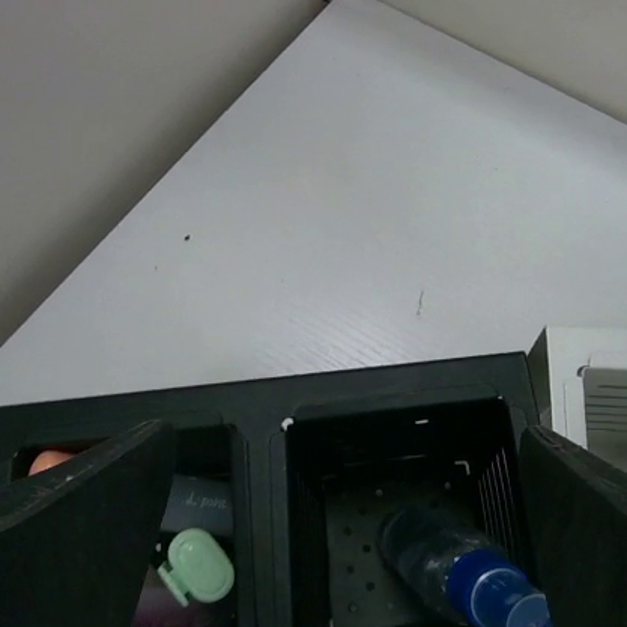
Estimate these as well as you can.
Where does the green highlighter seen at (x=199, y=570) sit laterally compared with the fingertips in mm? Use a full sentence. Measured sideways from the fingers, the position of the green highlighter seen at (x=199, y=570) is 45 mm to the left.
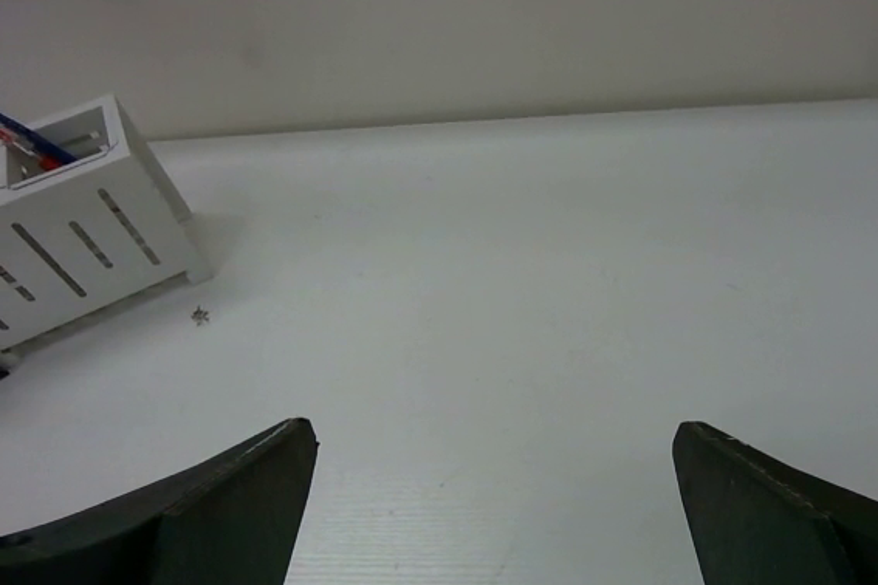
Where does the white organiser seen at (x=90, y=228) sit laterally compared with the fingertips in mm? Use a full sentence. Measured sideways from the fingers, the position of the white organiser seen at (x=90, y=228) is 305 mm to the left.
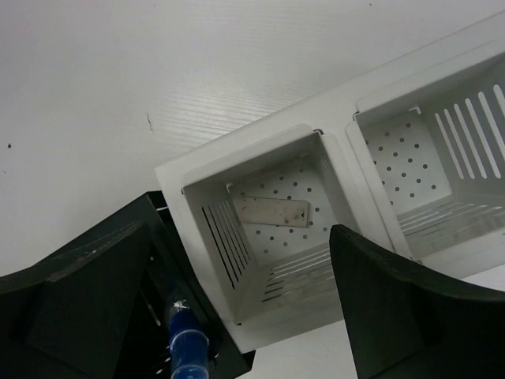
Where does the white organiser seen at (x=393, y=154) sit laterally compared with the fingertips in mm? Use a full sentence. Measured sideways from the fingers, the position of the white organiser seen at (x=393, y=154) is 118 mm to the right.
